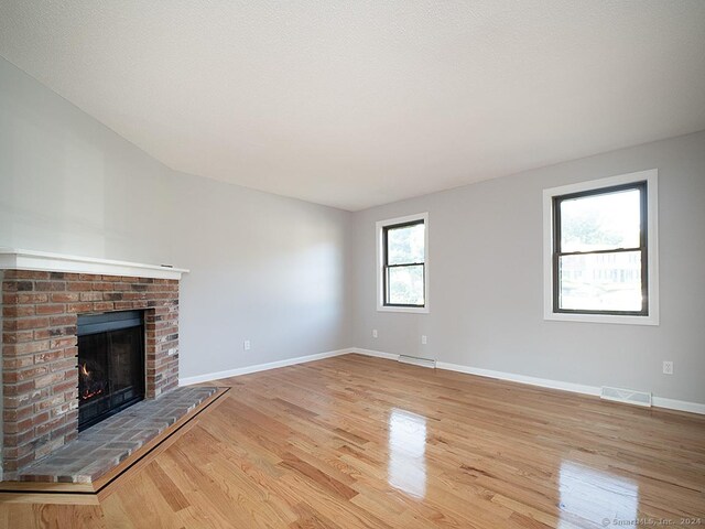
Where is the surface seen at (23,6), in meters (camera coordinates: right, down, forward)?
(-1.58, -1.24, 1.67)

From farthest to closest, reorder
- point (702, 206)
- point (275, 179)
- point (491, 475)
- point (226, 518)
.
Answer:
point (275, 179)
point (702, 206)
point (491, 475)
point (226, 518)

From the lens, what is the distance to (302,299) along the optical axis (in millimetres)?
5293

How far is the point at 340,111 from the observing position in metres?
2.68

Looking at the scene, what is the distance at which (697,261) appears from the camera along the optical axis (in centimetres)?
306

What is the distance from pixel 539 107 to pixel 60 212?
360 cm

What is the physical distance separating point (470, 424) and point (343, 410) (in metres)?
1.10

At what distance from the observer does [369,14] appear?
5.69 feet

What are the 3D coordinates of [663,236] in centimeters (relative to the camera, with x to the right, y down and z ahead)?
(287, -26, 322)

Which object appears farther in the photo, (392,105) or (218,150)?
(218,150)

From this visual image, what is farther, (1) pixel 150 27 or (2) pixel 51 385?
(2) pixel 51 385

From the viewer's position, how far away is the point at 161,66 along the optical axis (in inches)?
83.7

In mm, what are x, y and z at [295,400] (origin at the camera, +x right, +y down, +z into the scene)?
(-561, 1346, 3449)

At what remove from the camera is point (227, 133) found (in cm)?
305

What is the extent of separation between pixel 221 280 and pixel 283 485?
289cm

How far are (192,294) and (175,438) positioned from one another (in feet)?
6.04

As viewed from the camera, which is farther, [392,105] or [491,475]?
[392,105]

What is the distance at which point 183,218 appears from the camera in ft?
13.3

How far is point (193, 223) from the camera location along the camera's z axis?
13.6 feet

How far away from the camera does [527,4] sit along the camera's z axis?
168 cm

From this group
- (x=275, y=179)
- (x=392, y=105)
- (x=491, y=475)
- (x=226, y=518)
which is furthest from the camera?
(x=275, y=179)

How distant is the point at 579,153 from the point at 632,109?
2.95 feet

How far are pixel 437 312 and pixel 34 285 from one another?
423 centimetres
